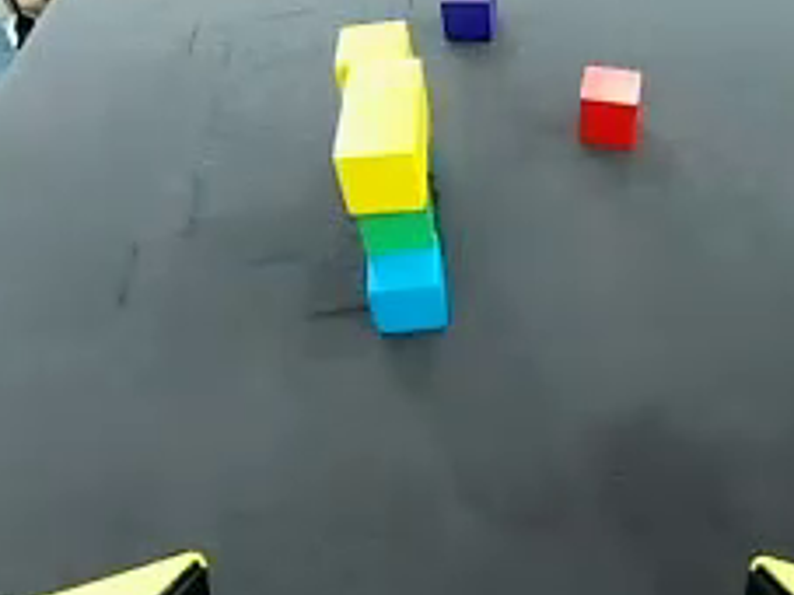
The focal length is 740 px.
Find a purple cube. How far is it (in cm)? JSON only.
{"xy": [466, 5], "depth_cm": 42.8}
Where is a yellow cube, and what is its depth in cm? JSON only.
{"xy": [383, 145], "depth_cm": 26.5}
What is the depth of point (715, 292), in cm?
32.3
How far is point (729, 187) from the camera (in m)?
0.36
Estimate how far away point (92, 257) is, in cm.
36.7
